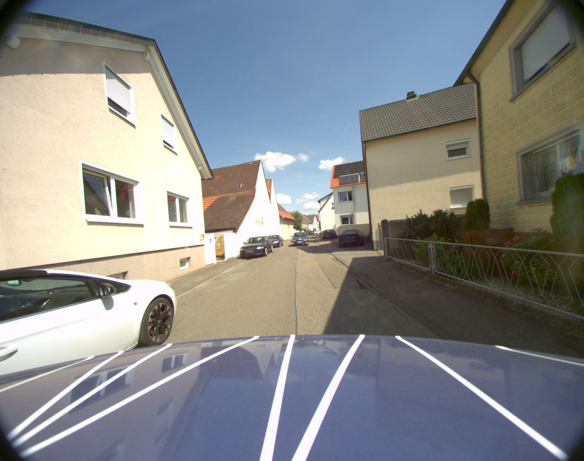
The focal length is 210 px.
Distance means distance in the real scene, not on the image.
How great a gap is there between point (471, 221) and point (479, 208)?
0.41 meters

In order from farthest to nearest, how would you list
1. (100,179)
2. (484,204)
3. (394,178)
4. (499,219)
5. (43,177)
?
(394,178)
(499,219)
(484,204)
(100,179)
(43,177)

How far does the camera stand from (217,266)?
11.7 m

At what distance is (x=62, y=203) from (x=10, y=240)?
3.72 ft

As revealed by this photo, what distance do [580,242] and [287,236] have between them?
134 feet

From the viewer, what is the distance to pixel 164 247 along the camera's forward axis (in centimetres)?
763

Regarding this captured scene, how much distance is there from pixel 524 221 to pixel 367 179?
26.0ft

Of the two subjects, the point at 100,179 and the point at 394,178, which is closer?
the point at 100,179

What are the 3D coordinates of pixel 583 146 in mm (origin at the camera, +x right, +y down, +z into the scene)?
(5519, -1636, 3896)

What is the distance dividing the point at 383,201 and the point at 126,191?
11948 mm

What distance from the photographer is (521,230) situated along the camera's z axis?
561 centimetres

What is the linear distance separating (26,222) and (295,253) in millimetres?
12570

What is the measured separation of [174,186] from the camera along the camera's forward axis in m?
8.52

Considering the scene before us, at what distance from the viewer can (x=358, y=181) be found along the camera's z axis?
24139 mm

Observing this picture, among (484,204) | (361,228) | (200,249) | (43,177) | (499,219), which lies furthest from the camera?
(361,228)

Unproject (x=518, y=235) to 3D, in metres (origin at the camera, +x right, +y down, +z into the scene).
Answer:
(6.30, 0.08, 5.73)

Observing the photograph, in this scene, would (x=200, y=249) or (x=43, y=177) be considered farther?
(x=200, y=249)

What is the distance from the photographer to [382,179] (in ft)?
39.2

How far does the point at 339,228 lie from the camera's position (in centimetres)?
2063

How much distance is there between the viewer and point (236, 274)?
9.03 m

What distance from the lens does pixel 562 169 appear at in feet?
15.1

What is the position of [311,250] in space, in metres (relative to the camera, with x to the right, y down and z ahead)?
(1.57, 1.49, 17.31)
